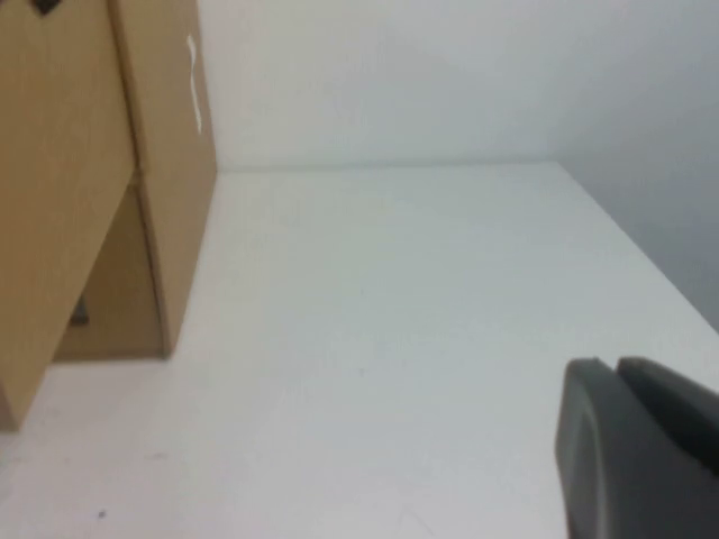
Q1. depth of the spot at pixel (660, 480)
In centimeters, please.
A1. 7.6 centimeters

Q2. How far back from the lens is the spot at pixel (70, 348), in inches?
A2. 18.9 inches

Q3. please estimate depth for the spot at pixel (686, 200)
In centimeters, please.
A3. 82.6 centimeters

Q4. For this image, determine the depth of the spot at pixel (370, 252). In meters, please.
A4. 0.625 meters

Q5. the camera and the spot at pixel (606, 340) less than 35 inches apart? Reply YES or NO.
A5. YES

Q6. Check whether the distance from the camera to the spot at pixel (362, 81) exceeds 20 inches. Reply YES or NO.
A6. YES

